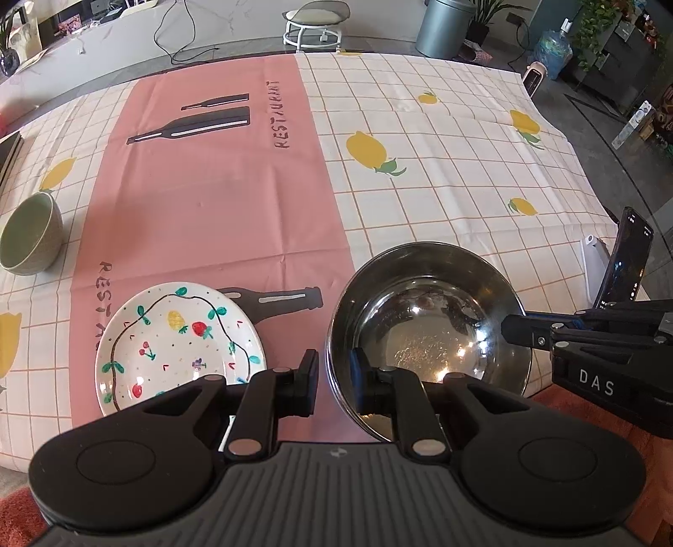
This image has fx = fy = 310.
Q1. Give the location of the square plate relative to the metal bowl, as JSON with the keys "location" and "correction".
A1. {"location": "left of the metal bowl", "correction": "the plate is round, not square"}

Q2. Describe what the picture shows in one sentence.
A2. A black gripper is held over a table covered with a pink and lemon-print cloth, on which sit a decorated white plate, a shiny metal bowl and a small pale green bowl.

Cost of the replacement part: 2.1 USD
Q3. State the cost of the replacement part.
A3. The replacement part costs 2.1 USD.

Q4. Okay, the spot at <583, 353> versus the white plate @ <176, 344>: which one's closer to the camera?
A4. the spot at <583, 353>

Q5. What's the range from the camera to the shiny steel bowl @ <420, 327>? [inches]
A5. 7.5 in

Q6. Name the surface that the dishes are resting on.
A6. A table with a patterned tablecloth

